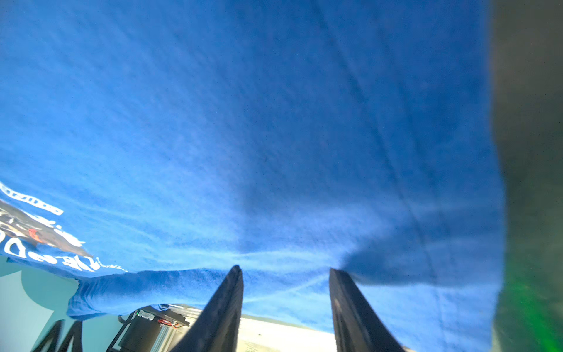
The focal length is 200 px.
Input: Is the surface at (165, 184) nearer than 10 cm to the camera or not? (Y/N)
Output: Y
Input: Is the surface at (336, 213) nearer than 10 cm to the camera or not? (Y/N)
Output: Y
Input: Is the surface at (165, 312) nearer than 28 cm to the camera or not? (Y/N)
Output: N
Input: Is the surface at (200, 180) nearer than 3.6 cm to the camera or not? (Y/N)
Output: N
